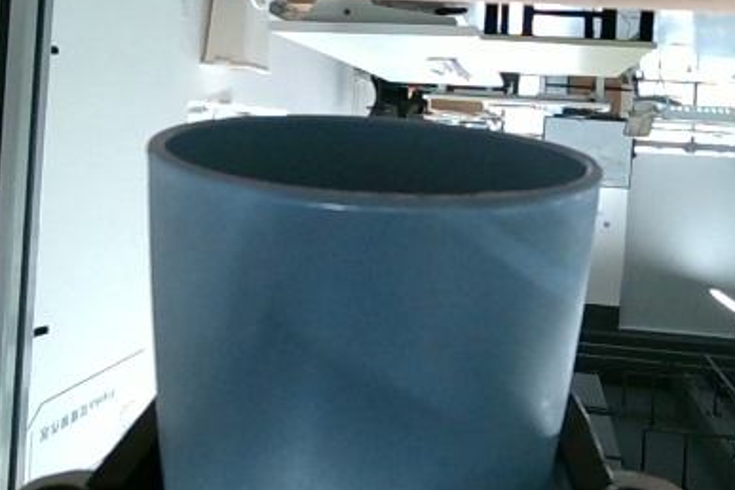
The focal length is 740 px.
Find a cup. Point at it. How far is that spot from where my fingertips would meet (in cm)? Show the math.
Where the fingertips would meet: at (367, 415), depth ≈ 16.4 cm
Cup: at (367, 282), depth ≈ 9.0 cm
Forward = object depth - fingertip depth = 9.0 - 16.4 = -7.4 cm
Right of the fingertips ≈ 0.5 cm
Down from the fingertips ≈ -4.4 cm
Distance = sqrt(forward^2 + right^2 + down^2) = sqrt((-7.4)^2 + 0.5^2 + (-4.4)^2) = 8.6 cm
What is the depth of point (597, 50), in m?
1.62
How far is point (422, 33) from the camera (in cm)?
160.5
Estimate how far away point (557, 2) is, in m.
0.19
